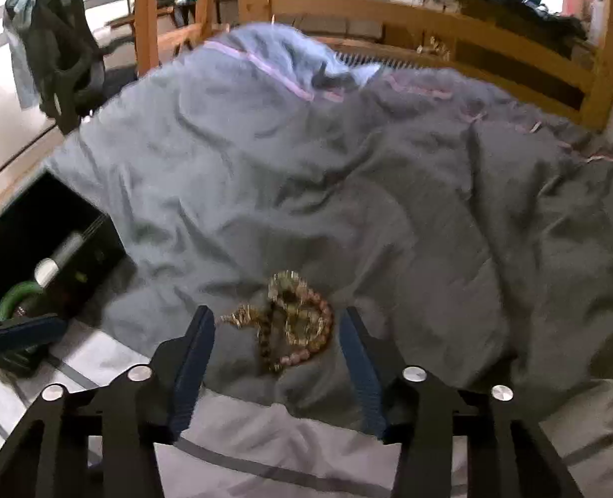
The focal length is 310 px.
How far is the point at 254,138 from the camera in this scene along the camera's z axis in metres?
0.38

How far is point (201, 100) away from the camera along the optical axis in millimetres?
406

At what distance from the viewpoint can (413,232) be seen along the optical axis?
26.5cm

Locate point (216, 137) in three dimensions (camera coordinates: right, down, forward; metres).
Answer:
(-0.112, -0.141, 0.361)

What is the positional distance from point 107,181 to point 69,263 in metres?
0.14

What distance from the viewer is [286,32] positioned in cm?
53.1

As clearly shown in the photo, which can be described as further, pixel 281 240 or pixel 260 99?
pixel 260 99

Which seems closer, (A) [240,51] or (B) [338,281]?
(B) [338,281]

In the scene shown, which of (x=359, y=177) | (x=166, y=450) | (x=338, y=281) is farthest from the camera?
(x=359, y=177)

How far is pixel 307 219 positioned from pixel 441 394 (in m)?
0.25

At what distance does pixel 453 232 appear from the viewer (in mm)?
257

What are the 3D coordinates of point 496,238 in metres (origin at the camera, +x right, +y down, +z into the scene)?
(0.194, -0.009, 0.272)

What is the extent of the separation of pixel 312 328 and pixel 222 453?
4.63 inches

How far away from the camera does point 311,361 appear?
0.22 meters

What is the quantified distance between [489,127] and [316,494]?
542 mm

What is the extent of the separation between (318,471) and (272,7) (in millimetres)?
978

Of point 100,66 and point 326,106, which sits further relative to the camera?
point 100,66

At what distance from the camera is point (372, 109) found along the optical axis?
408 mm

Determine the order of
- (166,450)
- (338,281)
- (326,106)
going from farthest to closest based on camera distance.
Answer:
(326,106) → (338,281) → (166,450)

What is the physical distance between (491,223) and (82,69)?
1522 mm

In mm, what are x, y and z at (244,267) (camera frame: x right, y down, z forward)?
(-52, 15, 257)

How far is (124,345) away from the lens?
215 mm

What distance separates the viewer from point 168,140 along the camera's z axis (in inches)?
14.38
